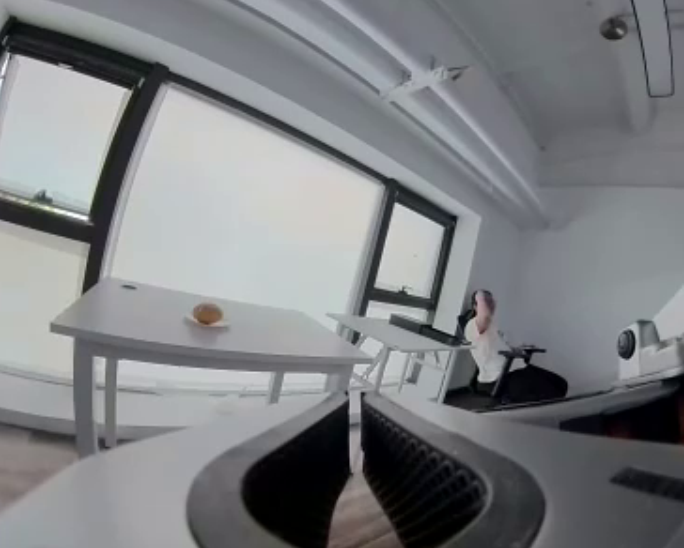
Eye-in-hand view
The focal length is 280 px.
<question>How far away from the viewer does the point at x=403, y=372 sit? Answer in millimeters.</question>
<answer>2499 mm.</answer>
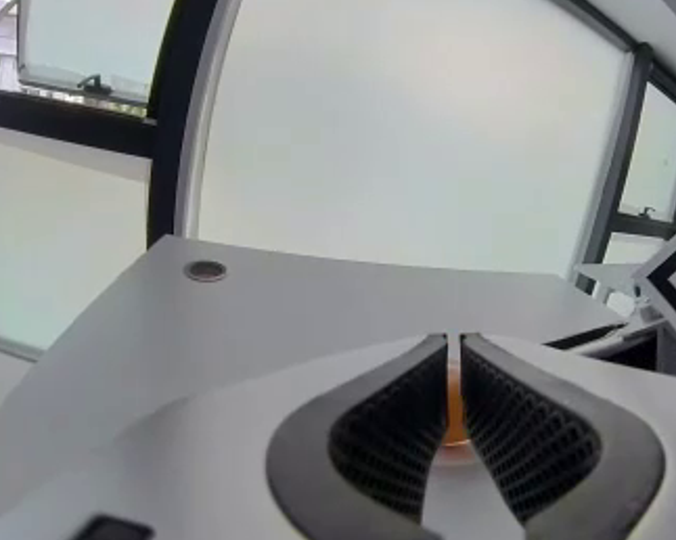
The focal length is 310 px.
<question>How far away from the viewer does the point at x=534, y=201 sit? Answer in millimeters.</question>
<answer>1061 mm.</answer>
